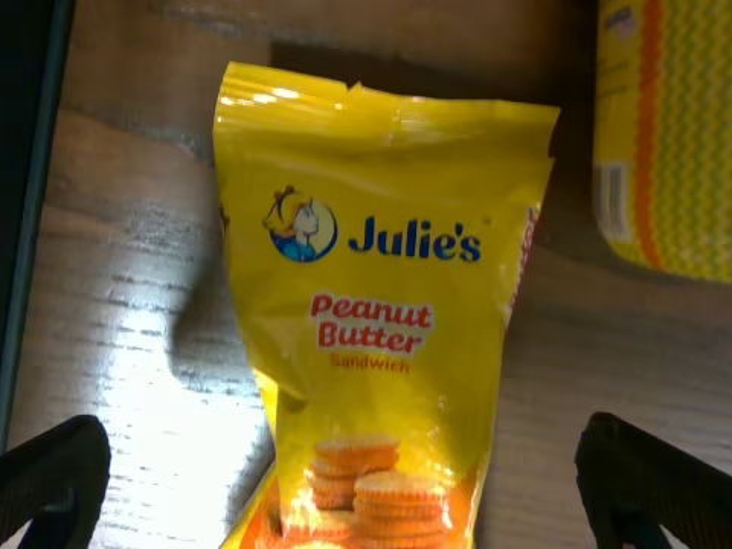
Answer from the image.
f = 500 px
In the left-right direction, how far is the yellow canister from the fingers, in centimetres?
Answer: right by 4.8
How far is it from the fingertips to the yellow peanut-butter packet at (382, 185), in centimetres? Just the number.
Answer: 5.1
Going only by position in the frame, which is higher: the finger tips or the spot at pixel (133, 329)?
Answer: the spot at pixel (133, 329)
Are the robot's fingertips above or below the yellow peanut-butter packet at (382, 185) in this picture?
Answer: below
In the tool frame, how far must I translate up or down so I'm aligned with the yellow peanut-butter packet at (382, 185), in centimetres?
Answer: up by 4.9
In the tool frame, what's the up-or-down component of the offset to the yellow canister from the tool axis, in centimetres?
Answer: up by 6.1
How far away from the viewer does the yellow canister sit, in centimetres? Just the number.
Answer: 6.3
